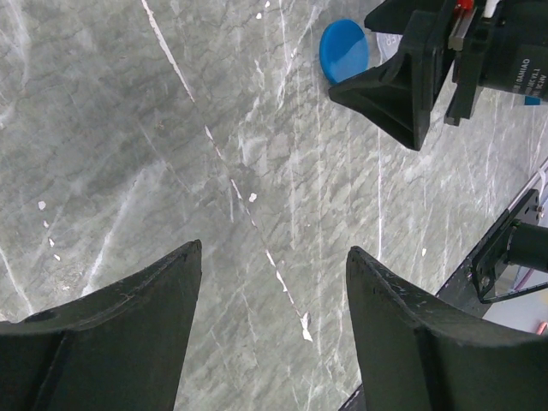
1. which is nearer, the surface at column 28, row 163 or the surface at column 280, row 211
The surface at column 28, row 163
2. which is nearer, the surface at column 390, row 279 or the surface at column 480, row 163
The surface at column 390, row 279
